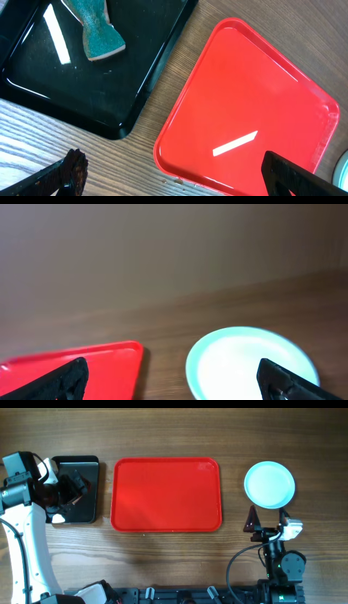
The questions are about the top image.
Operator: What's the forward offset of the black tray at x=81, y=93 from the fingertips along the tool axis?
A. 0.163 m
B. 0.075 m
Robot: A.
